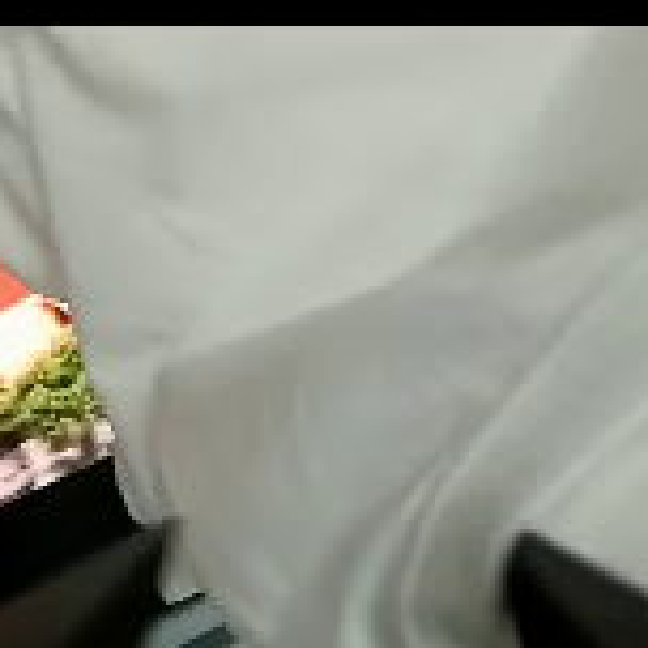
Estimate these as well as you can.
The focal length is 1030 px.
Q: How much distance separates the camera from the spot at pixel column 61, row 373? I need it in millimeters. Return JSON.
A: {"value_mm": 323}
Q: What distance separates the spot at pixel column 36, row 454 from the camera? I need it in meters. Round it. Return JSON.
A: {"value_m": 0.33}
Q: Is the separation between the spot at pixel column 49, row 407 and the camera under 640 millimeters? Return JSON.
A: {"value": true}
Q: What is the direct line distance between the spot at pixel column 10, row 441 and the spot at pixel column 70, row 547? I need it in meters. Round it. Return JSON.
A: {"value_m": 0.04}
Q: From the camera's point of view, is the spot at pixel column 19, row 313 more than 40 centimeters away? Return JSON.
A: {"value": false}
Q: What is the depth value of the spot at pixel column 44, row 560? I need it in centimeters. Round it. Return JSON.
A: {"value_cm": 33}
